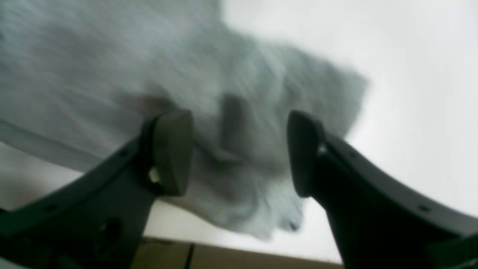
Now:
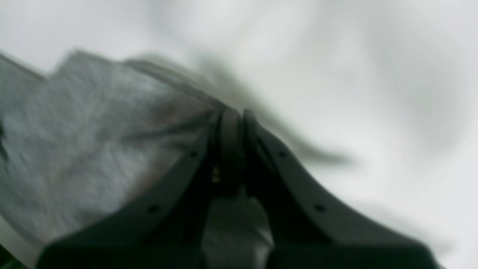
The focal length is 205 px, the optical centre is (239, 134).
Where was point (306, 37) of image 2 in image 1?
out of view
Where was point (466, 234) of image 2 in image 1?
[346, 52]
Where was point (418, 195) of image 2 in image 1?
[311, 29]
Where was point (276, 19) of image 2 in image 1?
out of view
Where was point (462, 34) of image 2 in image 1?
out of view
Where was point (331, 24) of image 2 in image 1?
out of view
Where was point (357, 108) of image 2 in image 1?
out of view
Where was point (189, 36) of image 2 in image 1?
out of view
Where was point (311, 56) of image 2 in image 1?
out of view
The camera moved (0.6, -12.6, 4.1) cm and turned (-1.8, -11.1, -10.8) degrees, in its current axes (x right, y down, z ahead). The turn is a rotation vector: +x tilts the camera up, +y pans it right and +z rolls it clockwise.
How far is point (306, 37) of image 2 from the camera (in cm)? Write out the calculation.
In image 1: out of view, so can't triangulate
Depth by eye ~ 12.2 cm
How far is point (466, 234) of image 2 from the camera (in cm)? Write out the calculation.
In image 1: (346, 52)
Lens distortion: too large to triangulate
Depth by eye ~ 12.9 cm
